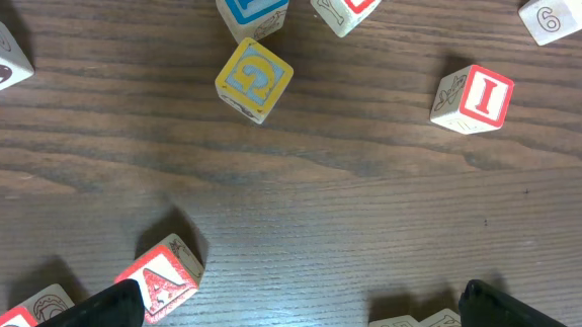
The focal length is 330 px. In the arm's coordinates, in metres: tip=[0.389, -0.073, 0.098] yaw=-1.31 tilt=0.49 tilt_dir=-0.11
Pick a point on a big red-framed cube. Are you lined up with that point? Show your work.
Big red-framed cube: pixel (16, 322)
Going straight down, the gripper lands at: (264, 237)
Offset right in the picture ~ -0.116 m
Offset up in the picture ~ -0.033 m
Picture right, in the arm's axes = (cos(yaw), sin(yaw)) = (cos(-1.31), sin(-1.31)) = (0.258, -0.966)
Picture up, in the arm's axes = (-sin(yaw), cos(yaw)) = (0.966, 0.258)
Move = offset right * picture right + offset up * picture up = -0.116 * (0.258, -0.966) + (-0.033) * (0.966, 0.258) = (-0.062, 0.104) m
Goal = tip + move = (0.389, -0.073) + (-0.062, 0.104) = (0.327, 0.031) m
Distance to move = sqrt((-0.062)**2 + 0.104**2) = 0.121 m
Lined up (within 0.02 m)? 0.121 >= 0.02, so no
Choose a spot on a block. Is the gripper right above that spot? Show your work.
Block: pixel (475, 90)
Going straight down, the gripper lands at: (264, 237)
Offset right in the picture ~ 0.117 m
Offset up in the picture ~ 0.088 m
Picture right, in the arm's axes = (cos(yaw), sin(yaw)) = (cos(-1.31), sin(-1.31)) = (0.258, -0.966)
Picture up, in the arm's axes = (-sin(yaw), cos(yaw)) = (0.966, 0.258)
Move = offset right * picture right + offset up * picture up = 0.117 * (0.258, -0.966) + 0.088 * (0.966, 0.258) = (0.115, -0.090) m
Goal = tip + move = (0.389, -0.073) + (0.115, -0.090) = (0.504, -0.163) m
Distance to move = sqrt(0.115**2 + (-0.090)**2) = 0.146 m
Lined up (within 0.02 m)? 0.146 >= 0.02, so no
